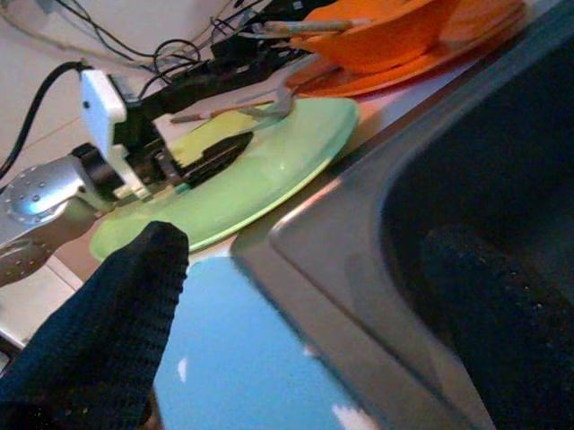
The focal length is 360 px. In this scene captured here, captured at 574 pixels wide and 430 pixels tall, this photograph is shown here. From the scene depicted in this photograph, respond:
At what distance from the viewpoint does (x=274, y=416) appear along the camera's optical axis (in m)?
0.138

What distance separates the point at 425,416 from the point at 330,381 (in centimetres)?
3.7

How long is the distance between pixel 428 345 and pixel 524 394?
72 millimetres

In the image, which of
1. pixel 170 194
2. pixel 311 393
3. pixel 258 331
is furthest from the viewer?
pixel 170 194

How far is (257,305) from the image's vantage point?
0.188 meters

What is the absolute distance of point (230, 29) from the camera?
76.7cm

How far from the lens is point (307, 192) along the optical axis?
241 millimetres

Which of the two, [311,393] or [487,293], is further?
[311,393]

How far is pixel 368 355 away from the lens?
0.136 metres

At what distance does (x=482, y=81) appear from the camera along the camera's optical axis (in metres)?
0.267

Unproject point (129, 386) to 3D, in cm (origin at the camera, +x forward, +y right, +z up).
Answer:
(6.6, -2.9, -3.2)

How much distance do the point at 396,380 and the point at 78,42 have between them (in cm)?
77.7

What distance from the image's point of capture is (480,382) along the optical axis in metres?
0.076

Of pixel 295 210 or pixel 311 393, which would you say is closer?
pixel 311 393

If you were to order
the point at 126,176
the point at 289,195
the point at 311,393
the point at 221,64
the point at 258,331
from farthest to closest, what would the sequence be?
1. the point at 221,64
2. the point at 126,176
3. the point at 289,195
4. the point at 258,331
5. the point at 311,393

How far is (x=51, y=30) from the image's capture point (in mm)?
643

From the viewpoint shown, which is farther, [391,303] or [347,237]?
[347,237]

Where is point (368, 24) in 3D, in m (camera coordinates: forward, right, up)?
(0.285, 0.065, 0.147)

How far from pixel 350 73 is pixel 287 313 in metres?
0.285

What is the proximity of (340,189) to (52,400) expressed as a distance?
200 millimetres

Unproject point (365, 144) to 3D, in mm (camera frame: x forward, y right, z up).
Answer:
(262, 57, 48)

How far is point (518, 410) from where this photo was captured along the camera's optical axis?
2.54 inches

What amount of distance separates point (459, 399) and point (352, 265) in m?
0.076
